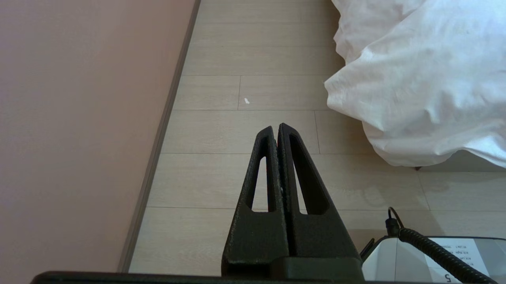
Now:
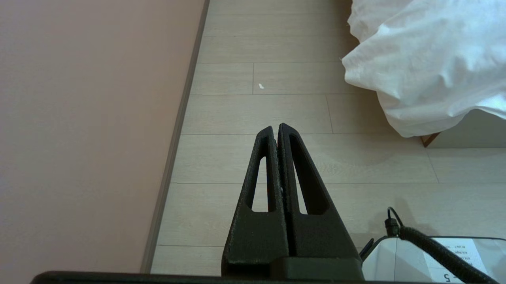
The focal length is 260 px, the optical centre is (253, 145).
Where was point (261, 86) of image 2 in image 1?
[246, 100]
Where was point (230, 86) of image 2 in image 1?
[215, 100]
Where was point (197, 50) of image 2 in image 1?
[182, 61]
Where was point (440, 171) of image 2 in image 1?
[431, 197]
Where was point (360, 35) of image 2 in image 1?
[345, 55]
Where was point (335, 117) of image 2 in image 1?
[323, 135]
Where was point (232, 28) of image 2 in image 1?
[220, 38]
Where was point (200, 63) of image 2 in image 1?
[185, 75]
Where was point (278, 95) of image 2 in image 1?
[264, 110]
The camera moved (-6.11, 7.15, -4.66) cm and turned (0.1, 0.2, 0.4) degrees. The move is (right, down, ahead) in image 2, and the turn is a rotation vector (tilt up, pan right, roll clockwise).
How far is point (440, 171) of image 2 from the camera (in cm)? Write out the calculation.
In image 1: (431, 197)
Lens distortion: small
Without the rotation = (431, 197) rotated by (-0.1, -0.2, -0.4) degrees = (430, 196)
Disparity in y = 196 - 171 = 25 px
Pixels from centre = 196 - 145 = 51 px
Depth = (focal length * move down - pixels from centre * move ahead) / disparity = (260 * 7.15 - 51 * (-4.66)) / 25 = (1859 - (-237.66)) / 25 = 2096.66 / 25 = 83.9 cm
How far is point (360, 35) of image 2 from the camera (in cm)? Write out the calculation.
In image 1: (345, 55)
Lens distortion: small
Without the rotation = (345, 55) rotated by (-0.1, -0.2, -0.4) degrees = (343, 55)
Disparity in y = 55 - 35 = 20 px
Pixels from centre = 55 - 145 = -90 px
Depth = (focal length * move down - pixels from centre * move ahead) / disparity = (260 * 7.15 - (-90) * (-4.66)) / 20 = (1859 - 419.4) / 20 = 1439.6 / 20 = 72.0 cm
